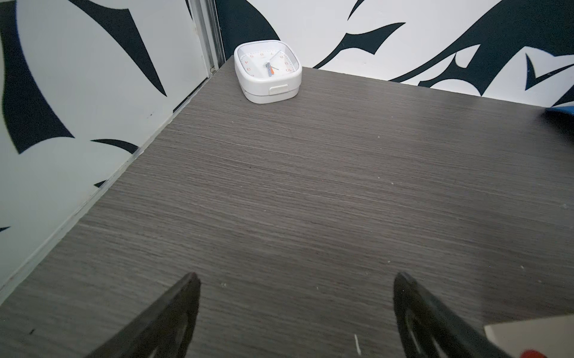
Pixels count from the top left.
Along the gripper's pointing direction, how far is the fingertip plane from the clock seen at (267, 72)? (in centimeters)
25.9 cm
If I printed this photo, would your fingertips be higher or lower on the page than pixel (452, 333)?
higher
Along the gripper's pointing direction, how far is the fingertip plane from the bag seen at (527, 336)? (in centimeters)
1.2 cm
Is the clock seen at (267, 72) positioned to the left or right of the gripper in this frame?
left
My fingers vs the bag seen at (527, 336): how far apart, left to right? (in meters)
right: 0.161 m
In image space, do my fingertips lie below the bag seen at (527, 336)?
no
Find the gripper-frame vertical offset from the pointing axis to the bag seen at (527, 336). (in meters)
down: 0.069 m
